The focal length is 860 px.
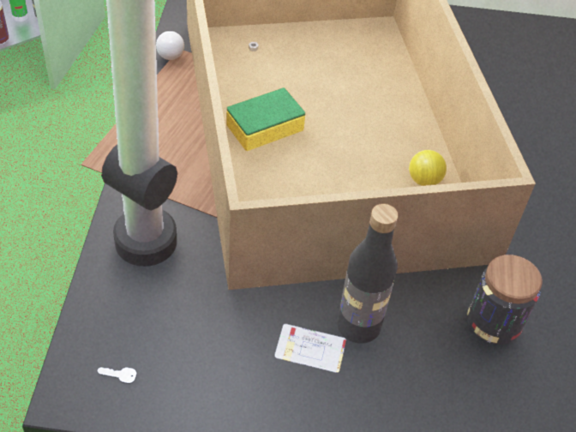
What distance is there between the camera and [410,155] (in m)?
1.39

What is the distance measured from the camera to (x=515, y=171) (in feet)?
3.80

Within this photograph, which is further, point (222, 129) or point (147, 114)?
point (222, 129)

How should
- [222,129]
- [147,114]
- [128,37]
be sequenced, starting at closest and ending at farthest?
[128,37], [147,114], [222,129]

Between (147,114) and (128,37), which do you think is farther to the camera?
(147,114)

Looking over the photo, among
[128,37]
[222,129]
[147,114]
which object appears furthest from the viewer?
[222,129]

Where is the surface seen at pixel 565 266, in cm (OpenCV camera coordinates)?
(40.2, 7.3, 126.5)

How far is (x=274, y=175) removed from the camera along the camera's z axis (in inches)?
52.80

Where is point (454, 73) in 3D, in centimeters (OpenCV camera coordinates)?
(25.8, -22.1, 134.5)

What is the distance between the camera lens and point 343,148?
1389mm

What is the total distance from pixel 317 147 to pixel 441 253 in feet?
0.95

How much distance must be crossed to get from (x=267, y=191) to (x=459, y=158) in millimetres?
306

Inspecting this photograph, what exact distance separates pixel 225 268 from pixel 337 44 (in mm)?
547

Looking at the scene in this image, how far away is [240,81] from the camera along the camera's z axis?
1.48 m

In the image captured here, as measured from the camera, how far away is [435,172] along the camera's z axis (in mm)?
1306

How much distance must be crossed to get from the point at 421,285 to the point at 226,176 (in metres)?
0.33

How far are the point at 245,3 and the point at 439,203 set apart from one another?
0.62 m

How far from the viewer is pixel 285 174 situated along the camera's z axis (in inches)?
52.91

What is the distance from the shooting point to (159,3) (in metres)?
2.65

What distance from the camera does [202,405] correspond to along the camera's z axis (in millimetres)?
1078

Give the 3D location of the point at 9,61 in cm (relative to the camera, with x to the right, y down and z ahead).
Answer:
(-79.8, -44.3, 243.3)

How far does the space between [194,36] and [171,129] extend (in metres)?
0.17
